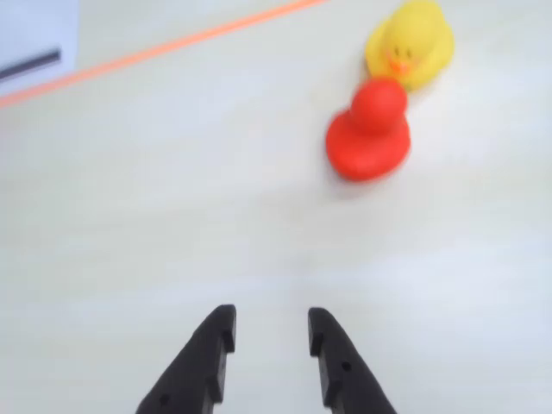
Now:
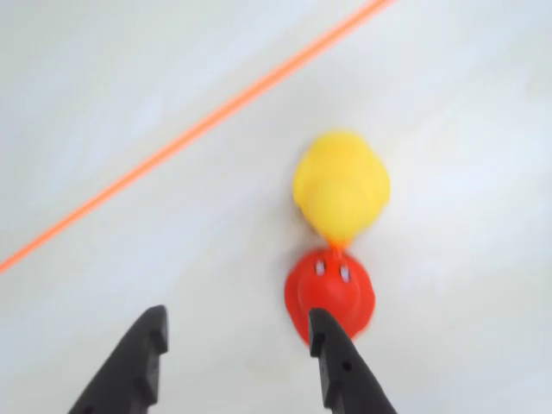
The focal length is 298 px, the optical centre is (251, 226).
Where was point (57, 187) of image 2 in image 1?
[183, 36]
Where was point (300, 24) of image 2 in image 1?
out of view
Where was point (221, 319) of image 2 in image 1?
[260, 163]
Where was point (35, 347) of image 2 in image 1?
[110, 150]
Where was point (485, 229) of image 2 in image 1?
[501, 137]
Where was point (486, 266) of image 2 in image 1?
[496, 169]
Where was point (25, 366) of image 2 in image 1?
[93, 165]
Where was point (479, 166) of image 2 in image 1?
[504, 87]
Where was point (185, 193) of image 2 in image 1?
[271, 58]
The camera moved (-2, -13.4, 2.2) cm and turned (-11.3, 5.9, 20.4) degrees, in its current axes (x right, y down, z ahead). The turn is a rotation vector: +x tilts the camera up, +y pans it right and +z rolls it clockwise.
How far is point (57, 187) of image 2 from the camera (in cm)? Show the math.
Match in image 1: (183, 36)
Lens distortion: small
With the camera's turn undone = (183, 36) rotated by (11.3, -5.9, -20.4) degrees = (49, -18)
Shift in y = -18 - 187 = -205 px
Pixels from centre = -18 - 226 = -244 px
Depth = (focal length × move down - pixels from centre × move ahead) / shift = (298 × (-13.4) - (-244) × 2.2) / (-205) = (-3993.2 - (-536.8)) / (-205) = -3456.4 / (-205) = 16.9 cm
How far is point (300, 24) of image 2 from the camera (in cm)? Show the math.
Match in image 1: out of view, so can't triangulate
Estimated depth ≈ 13.9 cm
